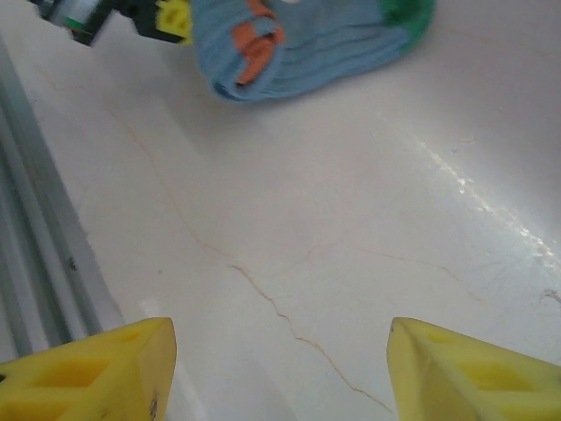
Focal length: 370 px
**Determine the distance from the spot at [493, 97] to the sock at [306, 37]. Use metres.**
0.111

**Which is the far one, the sock at [306, 37] or the spot at [203, 275]?**
sock at [306, 37]

**Quick one: depth of the spot at [184, 286], in metres?**
0.194

**So which is further, the spot at [166, 336] or the spot at [435, 292]?**
spot at [435, 292]

**From this vantage point, how far off is the spot at [85, 250], in metres?**
0.216

**Please report the distance between the lens and the spot at [183, 61]. Use metres.**
0.262

**What's the z-distance of the spot at [493, 97] from the camera, in metres?**
0.203

**Please compute the straight-line distance between the spot at [435, 292] and the spot at [166, 336]. Use metres.**
0.127

